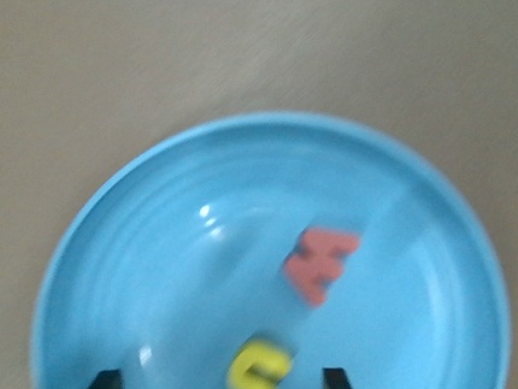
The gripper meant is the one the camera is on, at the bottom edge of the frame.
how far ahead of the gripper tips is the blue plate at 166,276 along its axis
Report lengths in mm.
I'd say 47 millimetres.
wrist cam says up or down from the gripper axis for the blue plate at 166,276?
Needs to go up.
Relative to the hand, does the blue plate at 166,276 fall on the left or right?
Going by the photo, left.
